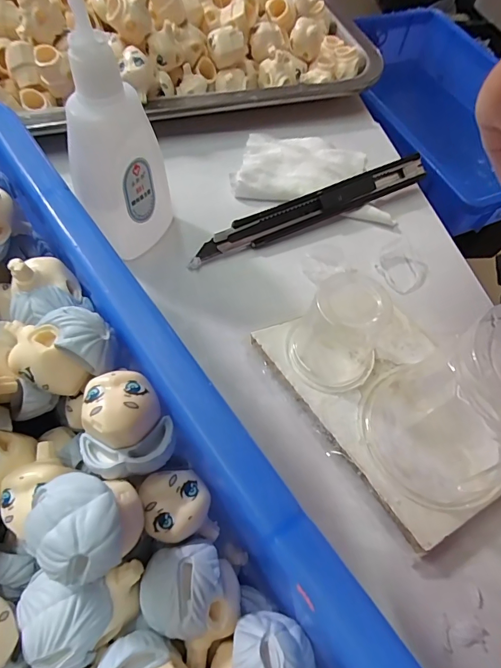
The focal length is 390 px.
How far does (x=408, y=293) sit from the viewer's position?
20.4 cm

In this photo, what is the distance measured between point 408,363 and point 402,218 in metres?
0.105

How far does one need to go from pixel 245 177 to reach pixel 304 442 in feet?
0.493

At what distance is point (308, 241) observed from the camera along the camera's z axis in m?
0.219

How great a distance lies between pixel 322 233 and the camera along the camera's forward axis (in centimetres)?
22.3

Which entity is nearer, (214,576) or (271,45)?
(214,576)

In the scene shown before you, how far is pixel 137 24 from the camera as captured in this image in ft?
0.767

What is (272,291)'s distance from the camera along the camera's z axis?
19.9 cm

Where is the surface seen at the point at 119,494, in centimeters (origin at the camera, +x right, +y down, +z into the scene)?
(-3.2, 3.9, 9.0)

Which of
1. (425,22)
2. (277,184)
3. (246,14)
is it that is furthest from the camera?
(425,22)

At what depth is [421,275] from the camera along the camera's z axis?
0.210 metres

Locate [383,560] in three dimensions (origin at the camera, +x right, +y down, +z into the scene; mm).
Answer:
(49, 84, 133)

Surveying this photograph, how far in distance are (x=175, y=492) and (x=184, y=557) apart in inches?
0.63

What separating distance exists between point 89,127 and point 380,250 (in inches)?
5.86

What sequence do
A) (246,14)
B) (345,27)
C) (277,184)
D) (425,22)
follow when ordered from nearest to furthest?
(277,184) → (246,14) → (345,27) → (425,22)

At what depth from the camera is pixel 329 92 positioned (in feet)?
0.892

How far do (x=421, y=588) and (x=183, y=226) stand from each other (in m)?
0.199

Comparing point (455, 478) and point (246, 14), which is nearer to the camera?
point (455, 478)

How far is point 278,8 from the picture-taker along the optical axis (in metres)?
0.284

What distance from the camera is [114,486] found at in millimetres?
92

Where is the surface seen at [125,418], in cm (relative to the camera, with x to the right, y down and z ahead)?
(-3.0, 2.1, 9.3)

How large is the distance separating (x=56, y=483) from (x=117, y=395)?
0.95 inches

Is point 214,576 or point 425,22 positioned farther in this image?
point 425,22
